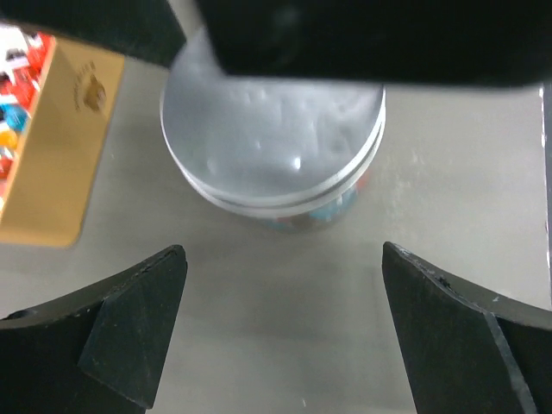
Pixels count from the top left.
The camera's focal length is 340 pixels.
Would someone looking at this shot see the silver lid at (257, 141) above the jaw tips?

yes

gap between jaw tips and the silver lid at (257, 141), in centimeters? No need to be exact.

5 cm

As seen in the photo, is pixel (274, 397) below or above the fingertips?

below

